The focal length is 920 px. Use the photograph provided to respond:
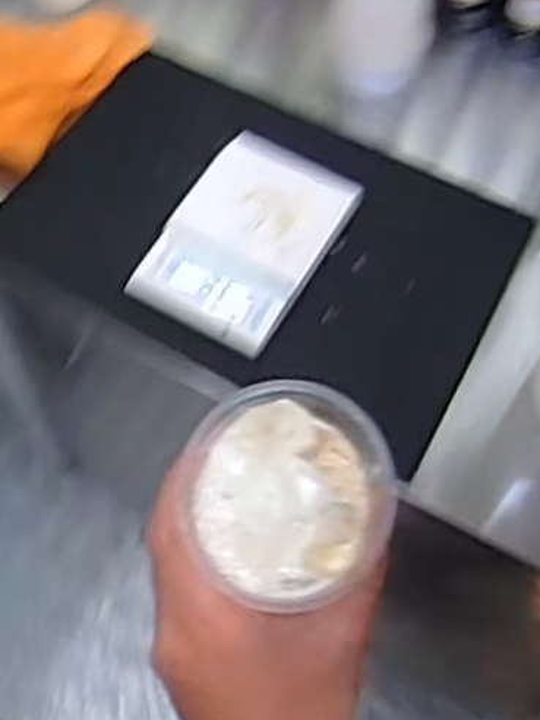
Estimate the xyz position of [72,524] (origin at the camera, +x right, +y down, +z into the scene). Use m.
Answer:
(-0.311, 0.254, 1.522)

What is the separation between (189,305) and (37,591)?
0.854 meters

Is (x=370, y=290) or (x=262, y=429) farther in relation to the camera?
(x=370, y=290)

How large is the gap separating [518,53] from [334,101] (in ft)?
0.709

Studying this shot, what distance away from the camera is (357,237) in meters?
0.829

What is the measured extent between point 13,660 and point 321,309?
906 millimetres

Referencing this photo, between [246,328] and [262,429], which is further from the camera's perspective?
[246,328]

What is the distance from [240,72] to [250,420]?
59.4cm

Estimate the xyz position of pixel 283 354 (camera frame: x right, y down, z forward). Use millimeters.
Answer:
(12, -6, 825)

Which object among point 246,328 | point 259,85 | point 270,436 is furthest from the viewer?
point 259,85

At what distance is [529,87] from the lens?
0.972 metres

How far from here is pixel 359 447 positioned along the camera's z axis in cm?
43.6

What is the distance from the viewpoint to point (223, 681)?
0.403m

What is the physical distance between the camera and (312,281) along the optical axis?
824 mm

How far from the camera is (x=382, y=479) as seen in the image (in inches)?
16.92

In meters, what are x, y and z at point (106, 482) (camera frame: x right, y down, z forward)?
(-0.260, 0.190, 1.522)

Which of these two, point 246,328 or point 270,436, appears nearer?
point 270,436

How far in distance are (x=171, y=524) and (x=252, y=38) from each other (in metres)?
0.786

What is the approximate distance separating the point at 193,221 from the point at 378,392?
0.748 ft

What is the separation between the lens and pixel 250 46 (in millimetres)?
1053

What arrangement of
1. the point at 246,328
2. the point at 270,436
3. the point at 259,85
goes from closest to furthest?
the point at 270,436 < the point at 246,328 < the point at 259,85

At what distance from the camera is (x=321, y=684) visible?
41.2 centimetres

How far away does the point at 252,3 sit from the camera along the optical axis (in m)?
1.030
